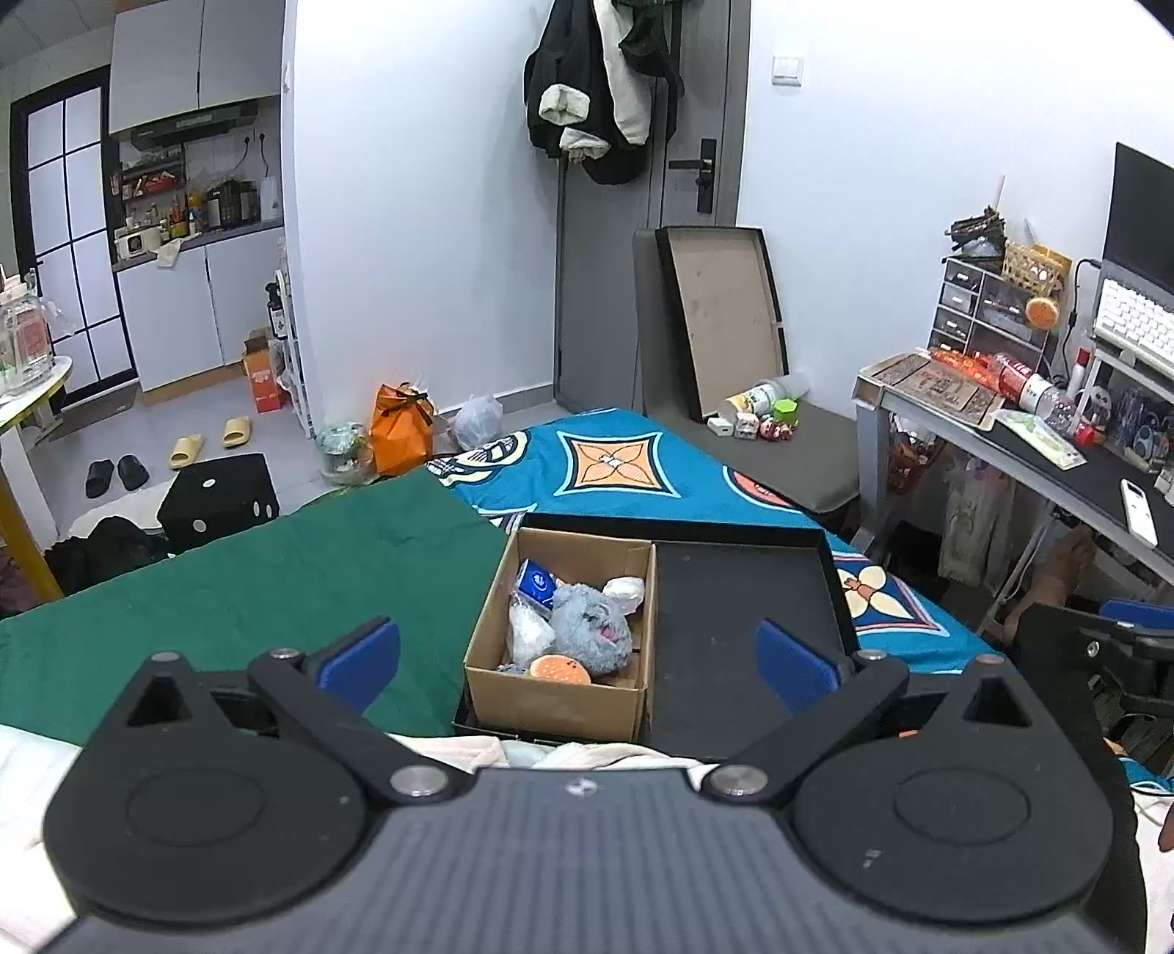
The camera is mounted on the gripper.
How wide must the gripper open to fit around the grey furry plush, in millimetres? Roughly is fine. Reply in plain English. In reality, the grey furry plush is 89 mm wide.
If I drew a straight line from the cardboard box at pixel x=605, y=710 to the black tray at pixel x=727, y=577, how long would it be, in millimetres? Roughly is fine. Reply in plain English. The segment joining the cardboard box at pixel x=605, y=710 and the black tray at pixel x=727, y=577 has a length of 307 mm.
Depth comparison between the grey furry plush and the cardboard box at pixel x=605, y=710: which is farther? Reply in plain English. Seen from the camera, of the grey furry plush and the cardboard box at pixel x=605, y=710 the further one is the grey furry plush.
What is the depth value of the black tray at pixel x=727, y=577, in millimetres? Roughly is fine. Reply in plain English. From where the picture was taken, the black tray at pixel x=727, y=577 is about 675 mm away.
